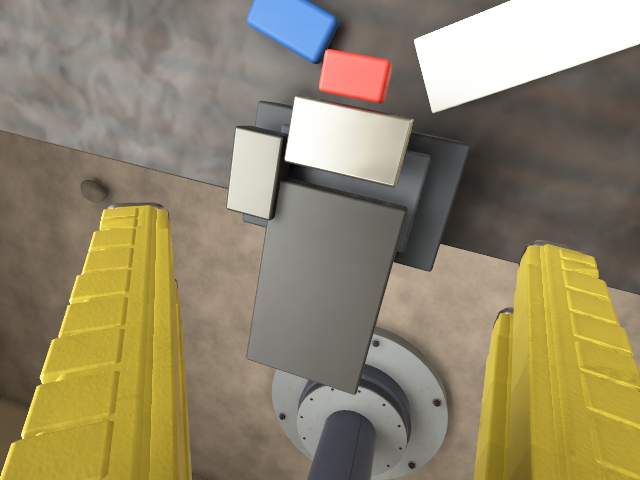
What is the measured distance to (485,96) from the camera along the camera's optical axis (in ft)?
0.781

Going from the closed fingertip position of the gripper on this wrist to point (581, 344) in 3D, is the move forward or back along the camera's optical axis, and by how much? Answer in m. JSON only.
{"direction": "back", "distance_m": 0.058}

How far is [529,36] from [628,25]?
0.159 feet

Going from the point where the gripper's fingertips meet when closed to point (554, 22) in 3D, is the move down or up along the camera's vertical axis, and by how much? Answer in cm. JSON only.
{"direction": "up", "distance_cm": 13.4}

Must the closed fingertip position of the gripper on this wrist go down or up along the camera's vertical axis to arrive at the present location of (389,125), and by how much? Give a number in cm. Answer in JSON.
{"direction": "up", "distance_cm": 6.8}

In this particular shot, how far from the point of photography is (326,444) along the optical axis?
3.190 feet

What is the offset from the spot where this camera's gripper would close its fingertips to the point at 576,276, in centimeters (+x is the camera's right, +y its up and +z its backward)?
(6.7, 0.1, 3.3)

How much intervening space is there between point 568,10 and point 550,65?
2.8 centimetres

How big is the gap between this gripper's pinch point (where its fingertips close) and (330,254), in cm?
8.6

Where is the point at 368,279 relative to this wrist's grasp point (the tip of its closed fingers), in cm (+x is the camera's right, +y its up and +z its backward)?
(2.1, -1.2, -8.4)

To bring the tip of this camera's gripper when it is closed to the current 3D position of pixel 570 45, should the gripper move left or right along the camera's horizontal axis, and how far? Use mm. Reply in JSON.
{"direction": "right", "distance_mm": 133}

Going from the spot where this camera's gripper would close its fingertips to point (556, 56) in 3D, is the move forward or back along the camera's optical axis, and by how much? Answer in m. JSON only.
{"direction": "forward", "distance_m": 0.075}

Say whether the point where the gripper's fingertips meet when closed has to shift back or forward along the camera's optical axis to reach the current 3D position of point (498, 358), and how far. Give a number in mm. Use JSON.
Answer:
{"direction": "back", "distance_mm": 21}

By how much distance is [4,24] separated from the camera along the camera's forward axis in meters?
0.304

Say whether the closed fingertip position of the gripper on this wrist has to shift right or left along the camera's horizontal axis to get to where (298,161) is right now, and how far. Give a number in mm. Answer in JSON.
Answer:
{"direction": "left", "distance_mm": 19}

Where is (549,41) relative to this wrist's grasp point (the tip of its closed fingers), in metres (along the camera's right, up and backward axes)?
(0.122, 0.124, -0.074)

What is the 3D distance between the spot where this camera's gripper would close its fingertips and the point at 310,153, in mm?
82

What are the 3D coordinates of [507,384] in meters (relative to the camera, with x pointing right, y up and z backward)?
(0.056, -0.043, -0.116)

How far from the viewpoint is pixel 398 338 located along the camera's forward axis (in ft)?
3.638

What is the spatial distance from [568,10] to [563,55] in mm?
23
